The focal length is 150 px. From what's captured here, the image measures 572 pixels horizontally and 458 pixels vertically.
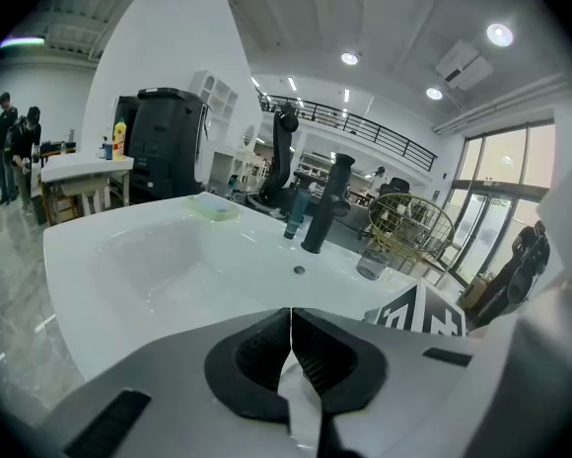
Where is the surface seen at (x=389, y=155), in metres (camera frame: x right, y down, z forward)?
(3.730, -2.726, 4.493)

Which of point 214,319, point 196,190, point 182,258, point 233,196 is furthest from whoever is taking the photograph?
point 233,196

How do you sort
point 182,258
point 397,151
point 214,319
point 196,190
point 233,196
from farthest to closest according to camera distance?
point 397,151, point 233,196, point 196,190, point 182,258, point 214,319

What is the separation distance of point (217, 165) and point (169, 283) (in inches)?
128.37

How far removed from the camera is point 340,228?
8.790ft

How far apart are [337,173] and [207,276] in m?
0.328

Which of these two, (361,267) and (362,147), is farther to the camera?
(362,147)

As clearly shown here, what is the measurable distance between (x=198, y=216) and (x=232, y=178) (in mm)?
3336

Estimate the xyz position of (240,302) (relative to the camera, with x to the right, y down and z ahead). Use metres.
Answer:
(-0.090, 0.142, 0.264)

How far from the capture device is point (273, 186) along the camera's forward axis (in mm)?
1058

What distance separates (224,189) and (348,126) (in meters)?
5.315

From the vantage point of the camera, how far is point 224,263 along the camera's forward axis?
0.300 metres

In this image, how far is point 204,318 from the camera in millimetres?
208

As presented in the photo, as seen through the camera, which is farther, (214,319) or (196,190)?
(196,190)

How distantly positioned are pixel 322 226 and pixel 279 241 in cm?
9.3

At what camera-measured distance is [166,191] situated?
3.399 ft

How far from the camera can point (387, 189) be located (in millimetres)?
1986

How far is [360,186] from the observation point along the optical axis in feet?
17.919

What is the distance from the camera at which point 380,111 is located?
14.419 feet

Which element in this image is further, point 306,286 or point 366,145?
point 366,145

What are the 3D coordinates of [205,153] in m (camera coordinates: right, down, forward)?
(-0.835, -0.790, 1.365)

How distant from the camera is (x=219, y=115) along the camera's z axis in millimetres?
2334

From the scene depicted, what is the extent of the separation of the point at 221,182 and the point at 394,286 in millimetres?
3375
